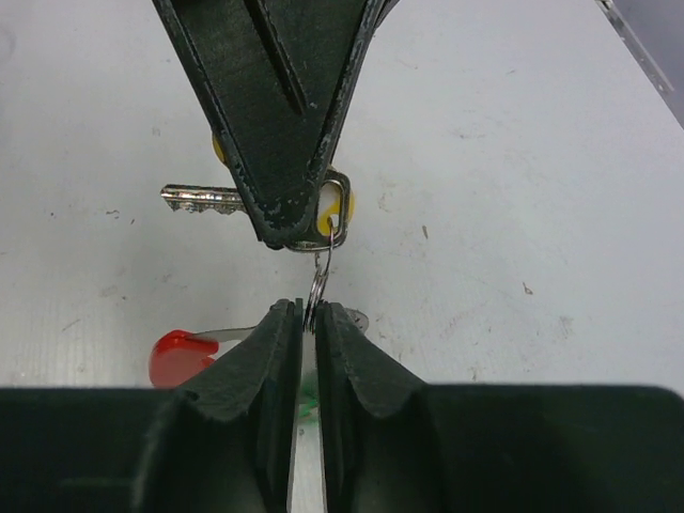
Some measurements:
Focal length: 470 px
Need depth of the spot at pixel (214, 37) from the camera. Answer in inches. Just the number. 4.5
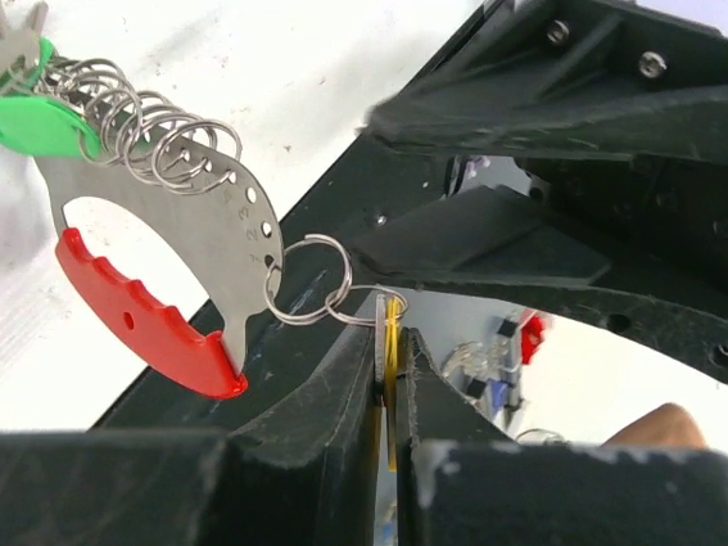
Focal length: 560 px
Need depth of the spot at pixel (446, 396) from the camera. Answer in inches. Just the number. 3.7
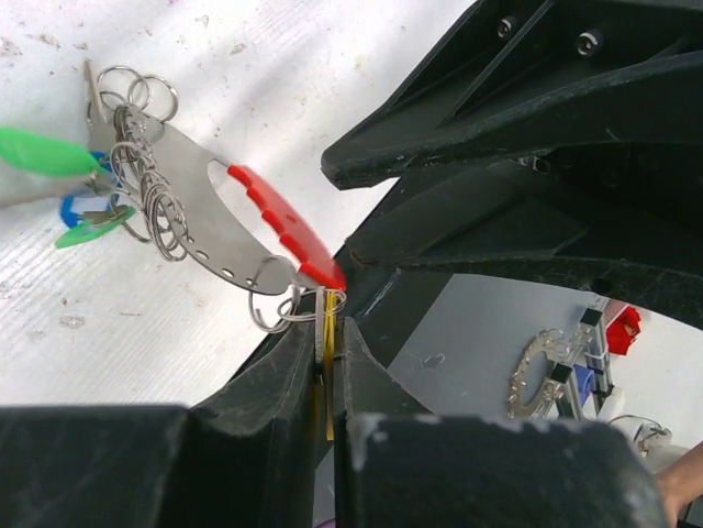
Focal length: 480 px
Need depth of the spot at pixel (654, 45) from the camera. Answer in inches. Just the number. 4.6
